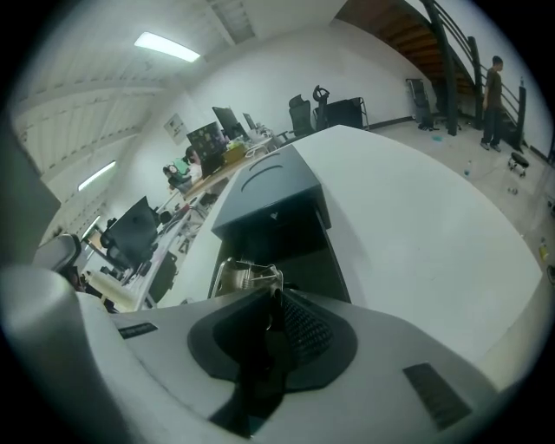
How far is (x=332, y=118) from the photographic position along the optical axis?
2.242m

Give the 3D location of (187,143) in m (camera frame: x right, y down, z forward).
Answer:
(-2.209, -2.002, 2.617)

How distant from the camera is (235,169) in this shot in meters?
1.133

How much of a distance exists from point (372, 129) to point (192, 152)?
13.856 feet

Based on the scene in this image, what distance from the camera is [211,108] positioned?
2232 millimetres

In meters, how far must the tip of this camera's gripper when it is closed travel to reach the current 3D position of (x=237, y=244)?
0.102

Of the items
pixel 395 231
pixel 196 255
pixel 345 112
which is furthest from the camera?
pixel 345 112

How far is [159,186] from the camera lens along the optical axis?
127.42 inches

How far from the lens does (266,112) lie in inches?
96.76

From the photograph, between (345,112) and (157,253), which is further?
(345,112)

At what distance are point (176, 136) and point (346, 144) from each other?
154.41 inches

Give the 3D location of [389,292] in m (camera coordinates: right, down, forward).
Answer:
(0.111, 0.068, 0.095)

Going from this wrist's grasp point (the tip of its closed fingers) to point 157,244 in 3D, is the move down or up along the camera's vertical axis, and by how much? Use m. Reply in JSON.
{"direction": "down", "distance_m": 0.069}

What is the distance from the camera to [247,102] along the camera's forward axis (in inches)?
90.05

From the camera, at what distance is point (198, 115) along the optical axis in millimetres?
2256

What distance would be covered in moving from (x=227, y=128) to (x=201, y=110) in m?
2.236

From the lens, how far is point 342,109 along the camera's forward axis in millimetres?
2053

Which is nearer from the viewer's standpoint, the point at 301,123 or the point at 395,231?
the point at 395,231

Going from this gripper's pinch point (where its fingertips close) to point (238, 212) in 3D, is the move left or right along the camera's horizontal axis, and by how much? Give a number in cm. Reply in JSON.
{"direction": "left", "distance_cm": 4.4}

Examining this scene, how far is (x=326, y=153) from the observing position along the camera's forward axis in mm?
372

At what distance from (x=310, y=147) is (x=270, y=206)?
0.445 meters

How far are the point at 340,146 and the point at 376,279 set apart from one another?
0.410 metres

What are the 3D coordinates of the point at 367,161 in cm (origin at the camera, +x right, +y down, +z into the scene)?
(21.3, -14.4, 25.3)

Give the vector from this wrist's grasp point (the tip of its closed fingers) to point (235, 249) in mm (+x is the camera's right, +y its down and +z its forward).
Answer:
(-56, -12, 91)

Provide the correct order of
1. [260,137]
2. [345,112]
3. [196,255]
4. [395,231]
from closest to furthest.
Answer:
[395,231]
[196,255]
[260,137]
[345,112]

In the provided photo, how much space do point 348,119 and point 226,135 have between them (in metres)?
2.602

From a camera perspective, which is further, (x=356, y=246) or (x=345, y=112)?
(x=345, y=112)
